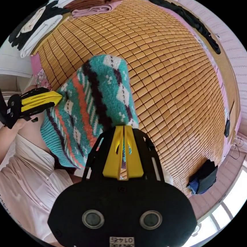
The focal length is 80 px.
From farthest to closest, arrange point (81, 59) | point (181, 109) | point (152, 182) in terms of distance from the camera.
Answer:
point (181, 109)
point (81, 59)
point (152, 182)

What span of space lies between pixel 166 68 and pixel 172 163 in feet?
1.352

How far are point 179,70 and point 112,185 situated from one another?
403mm

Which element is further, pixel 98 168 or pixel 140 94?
pixel 140 94

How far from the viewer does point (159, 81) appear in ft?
0.820

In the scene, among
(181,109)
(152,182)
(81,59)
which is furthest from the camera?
(181,109)

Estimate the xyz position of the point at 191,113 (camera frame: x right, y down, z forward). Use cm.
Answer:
(29.8, -4.8, 27.9)

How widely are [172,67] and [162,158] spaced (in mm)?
379

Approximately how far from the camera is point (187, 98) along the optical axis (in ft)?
0.874

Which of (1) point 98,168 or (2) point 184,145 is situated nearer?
(1) point 98,168

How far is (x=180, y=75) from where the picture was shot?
24.7cm

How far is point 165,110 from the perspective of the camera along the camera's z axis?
0.895 ft

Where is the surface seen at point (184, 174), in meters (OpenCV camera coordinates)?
(0.370, 0.304, 0.344)

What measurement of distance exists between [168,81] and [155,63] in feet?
0.277

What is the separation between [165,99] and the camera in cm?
26.6

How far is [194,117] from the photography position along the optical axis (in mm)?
283

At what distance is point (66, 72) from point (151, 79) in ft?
1.008

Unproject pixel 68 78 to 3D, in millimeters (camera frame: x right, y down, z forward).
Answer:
(-195, -159, 220)

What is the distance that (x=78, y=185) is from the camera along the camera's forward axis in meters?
0.042

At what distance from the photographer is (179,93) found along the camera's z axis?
0.263m

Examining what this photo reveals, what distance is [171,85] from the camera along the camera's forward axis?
0.844 ft

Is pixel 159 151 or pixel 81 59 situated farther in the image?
pixel 159 151

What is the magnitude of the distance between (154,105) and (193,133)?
25.2 centimetres
